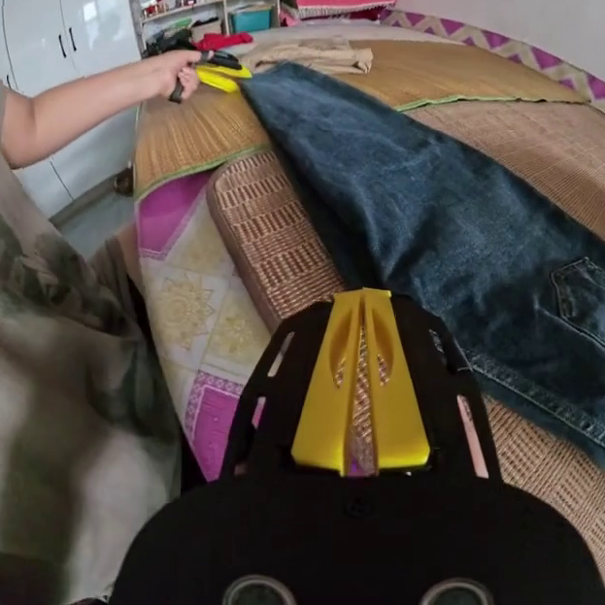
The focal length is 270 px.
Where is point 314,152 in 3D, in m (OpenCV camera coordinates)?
(0.009, -0.218, 0.374)

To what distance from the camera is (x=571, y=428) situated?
13.8 cm

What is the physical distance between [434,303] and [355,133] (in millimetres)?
333

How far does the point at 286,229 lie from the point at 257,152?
189mm

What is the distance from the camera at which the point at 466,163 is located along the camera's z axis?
0.345 metres

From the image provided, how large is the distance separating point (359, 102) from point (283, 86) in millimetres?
214

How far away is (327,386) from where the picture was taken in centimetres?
7.7

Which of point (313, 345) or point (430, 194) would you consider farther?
point (430, 194)

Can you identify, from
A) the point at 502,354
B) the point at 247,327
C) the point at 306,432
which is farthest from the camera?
the point at 247,327

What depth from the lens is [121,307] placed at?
52.0cm

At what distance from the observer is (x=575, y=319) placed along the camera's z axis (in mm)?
185

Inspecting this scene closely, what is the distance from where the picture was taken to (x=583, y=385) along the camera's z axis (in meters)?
0.148

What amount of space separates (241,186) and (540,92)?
1.349 metres

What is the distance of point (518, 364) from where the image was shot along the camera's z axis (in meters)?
0.183

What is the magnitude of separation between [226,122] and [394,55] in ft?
2.845

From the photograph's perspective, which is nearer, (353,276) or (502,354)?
(502,354)

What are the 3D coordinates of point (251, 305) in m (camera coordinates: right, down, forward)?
(-0.053, 0.003, 0.284)

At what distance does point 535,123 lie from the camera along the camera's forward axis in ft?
1.618

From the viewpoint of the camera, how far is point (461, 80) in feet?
2.108

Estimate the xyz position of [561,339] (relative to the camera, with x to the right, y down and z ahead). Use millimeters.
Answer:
(235, 38, 178)

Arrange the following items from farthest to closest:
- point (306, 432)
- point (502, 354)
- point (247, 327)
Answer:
1. point (247, 327)
2. point (502, 354)
3. point (306, 432)

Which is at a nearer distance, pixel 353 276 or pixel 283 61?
pixel 353 276

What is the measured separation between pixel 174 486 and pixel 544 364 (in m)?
0.446
